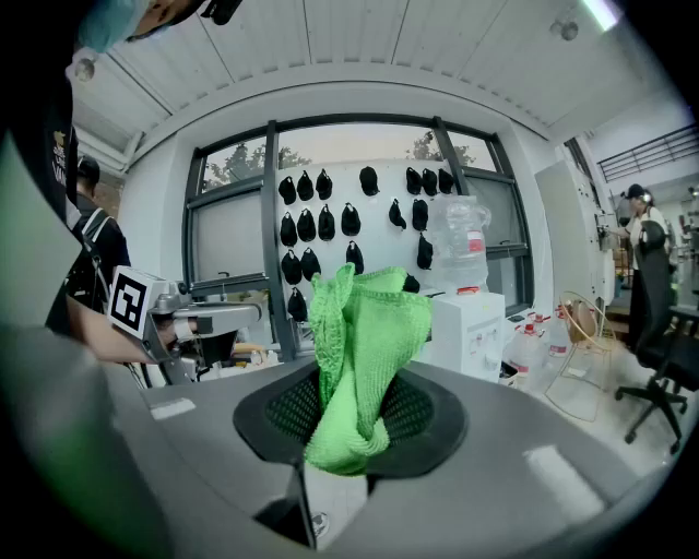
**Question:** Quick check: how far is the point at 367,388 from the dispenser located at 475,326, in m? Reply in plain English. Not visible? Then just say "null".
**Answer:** Measured point to point, the point at 367,388 and the dispenser located at 475,326 are 0.82 metres apart.

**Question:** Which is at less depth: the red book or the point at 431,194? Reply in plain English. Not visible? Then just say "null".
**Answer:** null

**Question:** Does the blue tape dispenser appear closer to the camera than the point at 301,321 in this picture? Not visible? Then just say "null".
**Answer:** null

